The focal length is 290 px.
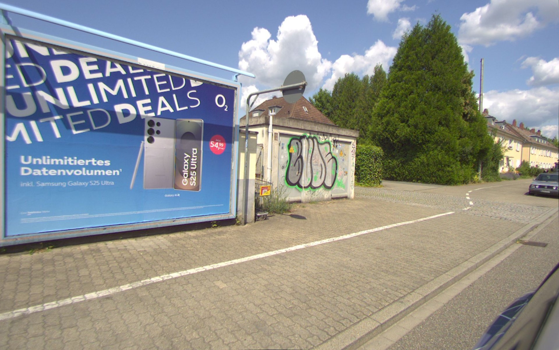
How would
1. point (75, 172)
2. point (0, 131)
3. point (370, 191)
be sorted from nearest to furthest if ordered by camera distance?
point (0, 131), point (75, 172), point (370, 191)

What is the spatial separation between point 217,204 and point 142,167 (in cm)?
169

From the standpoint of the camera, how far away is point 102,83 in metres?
4.59

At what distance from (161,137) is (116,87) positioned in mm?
1036

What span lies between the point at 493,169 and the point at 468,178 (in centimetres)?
767

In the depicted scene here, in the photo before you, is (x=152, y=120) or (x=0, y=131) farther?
(x=152, y=120)

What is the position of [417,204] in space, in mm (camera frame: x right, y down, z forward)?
(5331, 1200, 10906)

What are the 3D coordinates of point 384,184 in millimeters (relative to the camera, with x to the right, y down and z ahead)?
(7821, 876, 20717)

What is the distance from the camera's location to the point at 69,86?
431cm

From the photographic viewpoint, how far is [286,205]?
8100 millimetres

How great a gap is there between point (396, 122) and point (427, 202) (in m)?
14.5

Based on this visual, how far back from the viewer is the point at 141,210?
16.8 ft

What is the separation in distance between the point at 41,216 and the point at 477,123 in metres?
28.0

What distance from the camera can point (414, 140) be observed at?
2288 centimetres

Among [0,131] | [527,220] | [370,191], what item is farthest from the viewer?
[370,191]

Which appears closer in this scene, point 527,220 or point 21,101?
point 21,101

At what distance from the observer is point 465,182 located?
917 inches

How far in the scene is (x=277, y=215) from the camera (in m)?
7.70

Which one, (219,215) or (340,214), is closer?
(219,215)

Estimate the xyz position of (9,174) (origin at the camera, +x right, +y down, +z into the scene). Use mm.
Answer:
(-3631, 42, 3944)

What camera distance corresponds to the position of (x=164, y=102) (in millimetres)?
5219

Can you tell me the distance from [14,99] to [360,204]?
9.12 m

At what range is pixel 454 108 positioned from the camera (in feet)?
75.9
